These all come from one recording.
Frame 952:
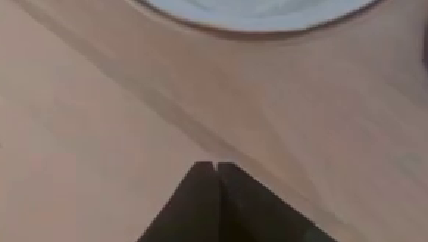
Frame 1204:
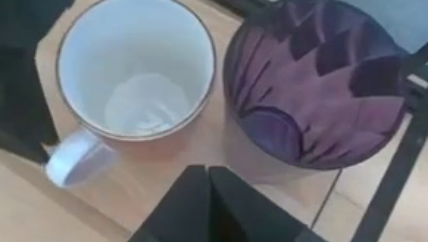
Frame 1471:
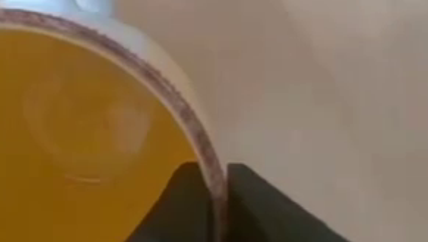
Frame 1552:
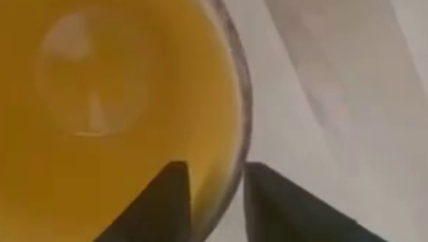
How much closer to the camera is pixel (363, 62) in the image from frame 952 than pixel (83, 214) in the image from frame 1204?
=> 18.5 centimetres
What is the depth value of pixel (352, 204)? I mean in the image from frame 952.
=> 22.7 centimetres
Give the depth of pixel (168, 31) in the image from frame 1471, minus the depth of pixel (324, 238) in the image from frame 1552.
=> 11.2 centimetres
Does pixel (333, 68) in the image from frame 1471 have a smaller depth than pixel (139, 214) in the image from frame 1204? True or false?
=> true
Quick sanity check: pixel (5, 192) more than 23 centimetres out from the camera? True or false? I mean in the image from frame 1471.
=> false
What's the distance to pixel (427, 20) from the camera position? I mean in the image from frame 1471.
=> 18.3 centimetres
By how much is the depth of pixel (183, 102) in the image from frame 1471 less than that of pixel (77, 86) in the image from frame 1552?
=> 5.6 centimetres
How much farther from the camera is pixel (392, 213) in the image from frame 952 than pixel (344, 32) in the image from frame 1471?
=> 4.3 centimetres
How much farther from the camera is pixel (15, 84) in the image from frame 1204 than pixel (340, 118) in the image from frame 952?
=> 3.6 centimetres
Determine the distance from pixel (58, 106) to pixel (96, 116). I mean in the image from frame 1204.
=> 12.5 centimetres
